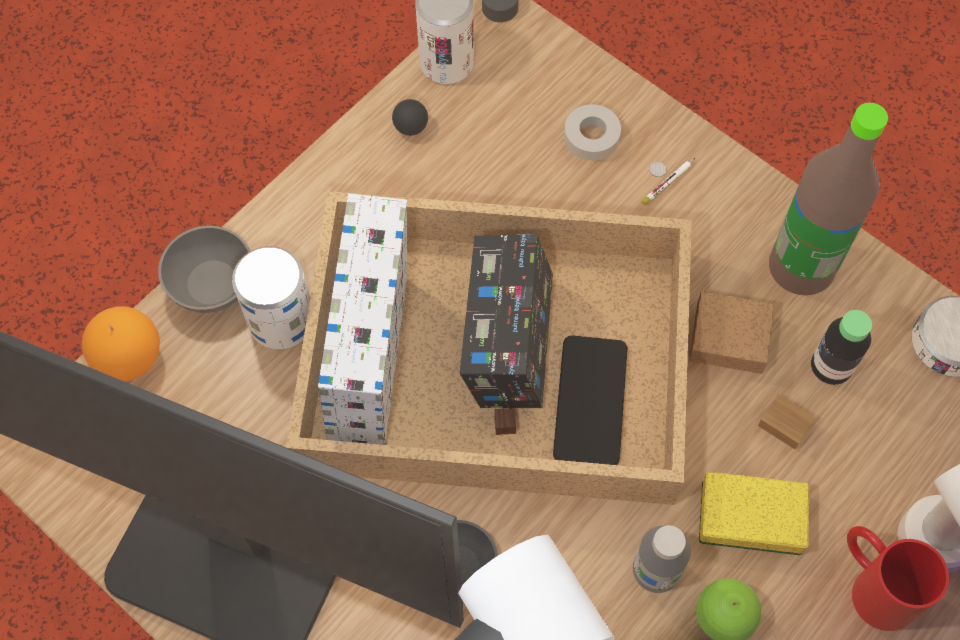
Q: Give the 3D distance separating the box near [365, 320] and the pen near [667, 182].
A: ~0.45 metres
Q: Please report the distance between the lens and the can near [445, 39].
A: ~1.54 metres
Q: What's the distance from my viewpoint to the pen near [667, 182]?
A: ~1.56 metres
Q: Could you estimate how far the phone near [590, 400] is from the camera?
A: ~1.44 metres
